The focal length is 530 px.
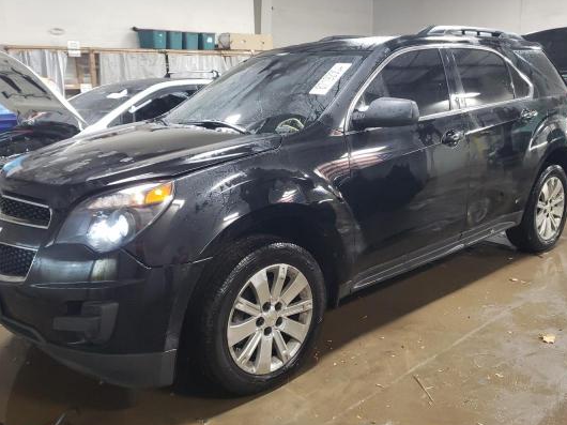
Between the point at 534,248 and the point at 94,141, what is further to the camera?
the point at 534,248

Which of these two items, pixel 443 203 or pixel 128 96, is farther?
pixel 128 96

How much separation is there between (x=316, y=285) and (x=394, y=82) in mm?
1208

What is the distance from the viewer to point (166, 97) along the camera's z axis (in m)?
5.43

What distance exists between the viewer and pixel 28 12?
854cm

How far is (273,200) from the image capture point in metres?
2.24

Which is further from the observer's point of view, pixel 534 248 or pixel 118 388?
pixel 534 248

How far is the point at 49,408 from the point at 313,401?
1176mm

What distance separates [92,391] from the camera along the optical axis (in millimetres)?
2485

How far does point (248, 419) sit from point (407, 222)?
131 cm

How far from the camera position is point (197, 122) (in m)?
2.92

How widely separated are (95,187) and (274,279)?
849mm

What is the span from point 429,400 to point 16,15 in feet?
28.8

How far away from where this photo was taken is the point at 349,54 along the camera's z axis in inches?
115

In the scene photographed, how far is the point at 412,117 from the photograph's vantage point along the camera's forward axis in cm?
256

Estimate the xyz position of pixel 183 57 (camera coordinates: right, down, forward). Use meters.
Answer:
(-1.81, -2.81, 9.57)

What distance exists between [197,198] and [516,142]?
2.41 m

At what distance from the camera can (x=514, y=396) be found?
2.36 metres

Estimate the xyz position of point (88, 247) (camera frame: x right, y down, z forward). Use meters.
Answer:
(-0.71, 0.13, 1.93)

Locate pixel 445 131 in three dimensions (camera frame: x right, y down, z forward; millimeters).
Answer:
(931, -467, 3016)

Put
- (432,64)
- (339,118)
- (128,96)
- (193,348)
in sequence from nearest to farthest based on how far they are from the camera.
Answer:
(193,348)
(339,118)
(432,64)
(128,96)

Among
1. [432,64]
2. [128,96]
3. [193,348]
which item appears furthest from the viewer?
[128,96]

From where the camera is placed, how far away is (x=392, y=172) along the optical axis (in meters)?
2.72
